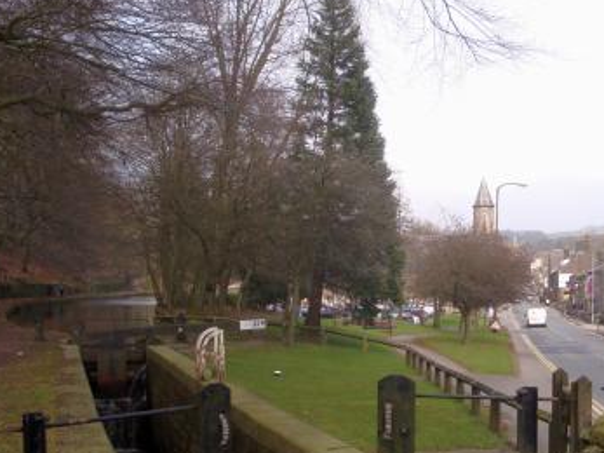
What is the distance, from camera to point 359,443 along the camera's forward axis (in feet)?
37.6

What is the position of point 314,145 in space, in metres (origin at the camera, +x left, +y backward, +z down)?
(-0.61, -41.16, -3.84)

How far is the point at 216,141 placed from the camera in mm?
30212

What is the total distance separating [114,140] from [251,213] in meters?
19.4

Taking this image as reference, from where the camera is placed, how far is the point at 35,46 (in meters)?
10.4

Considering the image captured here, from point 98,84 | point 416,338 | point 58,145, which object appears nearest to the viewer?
point 98,84

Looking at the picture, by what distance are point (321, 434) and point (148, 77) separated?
5.03 m

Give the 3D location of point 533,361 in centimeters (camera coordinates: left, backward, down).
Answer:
(-1034, -3741, 602)

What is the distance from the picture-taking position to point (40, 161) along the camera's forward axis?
18576 millimetres

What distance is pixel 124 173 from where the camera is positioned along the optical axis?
2055 centimetres

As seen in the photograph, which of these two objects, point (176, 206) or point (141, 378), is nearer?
point (141, 378)

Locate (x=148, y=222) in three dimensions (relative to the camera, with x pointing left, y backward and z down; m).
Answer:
(6.58, -37.62, -0.16)

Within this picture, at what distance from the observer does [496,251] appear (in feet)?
155

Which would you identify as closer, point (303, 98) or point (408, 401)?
point (408, 401)

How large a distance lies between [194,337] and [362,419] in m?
14.4

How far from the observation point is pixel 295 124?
104 feet

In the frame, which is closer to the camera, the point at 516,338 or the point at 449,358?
the point at 449,358

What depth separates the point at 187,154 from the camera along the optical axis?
103 feet

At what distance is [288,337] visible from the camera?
31.1 m

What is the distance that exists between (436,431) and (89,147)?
7.05 meters

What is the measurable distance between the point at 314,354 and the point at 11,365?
10671 millimetres

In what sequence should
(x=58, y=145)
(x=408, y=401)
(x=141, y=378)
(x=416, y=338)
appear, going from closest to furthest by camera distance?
(x=408, y=401) → (x=58, y=145) → (x=141, y=378) → (x=416, y=338)

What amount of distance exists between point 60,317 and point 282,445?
35337mm
